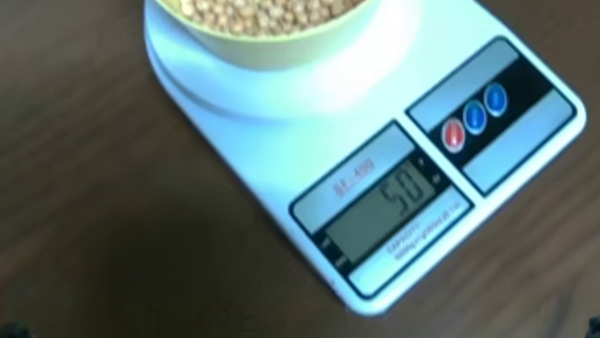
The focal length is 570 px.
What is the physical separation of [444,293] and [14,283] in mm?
203

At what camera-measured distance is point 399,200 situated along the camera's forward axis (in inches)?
10.08

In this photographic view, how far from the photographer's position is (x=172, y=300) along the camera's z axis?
0.866 ft

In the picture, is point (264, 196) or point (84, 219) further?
point (84, 219)

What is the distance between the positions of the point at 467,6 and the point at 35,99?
23.7 cm

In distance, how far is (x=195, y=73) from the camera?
0.266 m

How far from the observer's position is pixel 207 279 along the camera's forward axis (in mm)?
266

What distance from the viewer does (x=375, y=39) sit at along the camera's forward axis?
0.260 meters

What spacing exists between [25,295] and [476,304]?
21.0 centimetres

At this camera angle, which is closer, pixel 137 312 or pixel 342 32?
pixel 342 32

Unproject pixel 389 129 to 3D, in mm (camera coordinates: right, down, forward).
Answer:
(42, -19, 266)

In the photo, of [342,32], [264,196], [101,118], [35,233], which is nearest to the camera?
[342,32]

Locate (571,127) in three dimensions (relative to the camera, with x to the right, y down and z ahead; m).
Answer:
(0.131, -0.020, 0.267)

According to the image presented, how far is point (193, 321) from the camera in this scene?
0.851 feet

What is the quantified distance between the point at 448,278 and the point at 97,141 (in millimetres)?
190

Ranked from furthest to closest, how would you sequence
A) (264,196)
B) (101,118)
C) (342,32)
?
(101,118), (264,196), (342,32)

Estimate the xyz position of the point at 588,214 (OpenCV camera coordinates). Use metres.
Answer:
(0.139, 0.022, 0.265)

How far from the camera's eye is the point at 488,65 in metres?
0.276

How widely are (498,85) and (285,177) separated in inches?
4.49

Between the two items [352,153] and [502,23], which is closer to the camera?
[352,153]

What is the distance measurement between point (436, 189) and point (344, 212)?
44 millimetres

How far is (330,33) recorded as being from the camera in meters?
0.231

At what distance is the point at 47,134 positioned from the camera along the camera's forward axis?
302 mm
